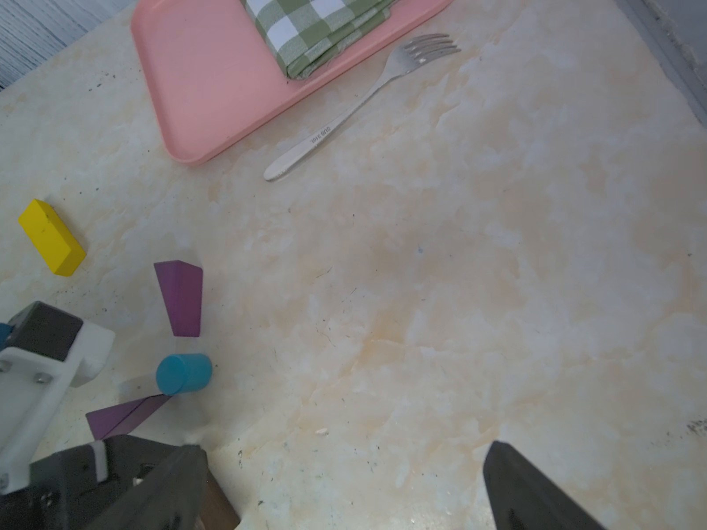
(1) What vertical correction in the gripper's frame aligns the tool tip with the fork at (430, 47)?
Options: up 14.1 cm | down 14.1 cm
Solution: up 14.1 cm
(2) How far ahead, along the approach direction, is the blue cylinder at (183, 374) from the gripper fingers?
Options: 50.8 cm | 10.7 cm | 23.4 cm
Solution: 10.7 cm
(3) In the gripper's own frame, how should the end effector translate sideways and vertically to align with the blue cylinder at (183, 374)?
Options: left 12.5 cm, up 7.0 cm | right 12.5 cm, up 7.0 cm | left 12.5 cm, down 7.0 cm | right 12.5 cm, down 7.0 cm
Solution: left 12.5 cm, down 7.0 cm
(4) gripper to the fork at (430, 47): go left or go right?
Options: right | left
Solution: right
